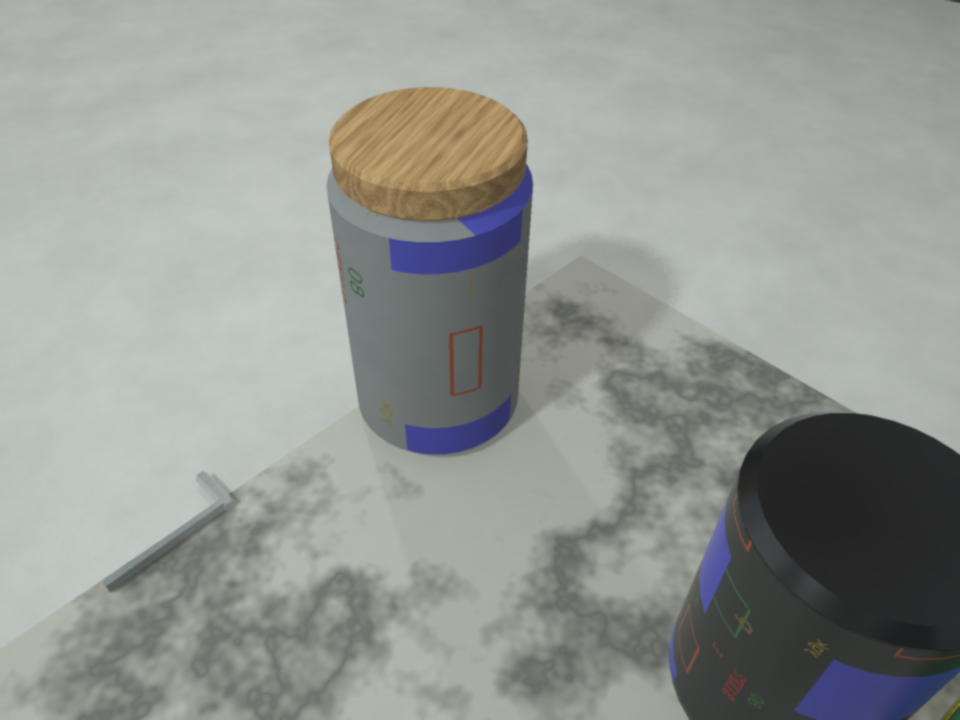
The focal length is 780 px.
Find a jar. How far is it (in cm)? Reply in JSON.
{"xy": [432, 262], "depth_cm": 26.9}
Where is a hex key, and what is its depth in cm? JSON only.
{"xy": [176, 535], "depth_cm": 31.7}
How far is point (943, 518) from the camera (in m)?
0.204
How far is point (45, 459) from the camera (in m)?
0.350
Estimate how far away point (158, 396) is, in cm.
37.7
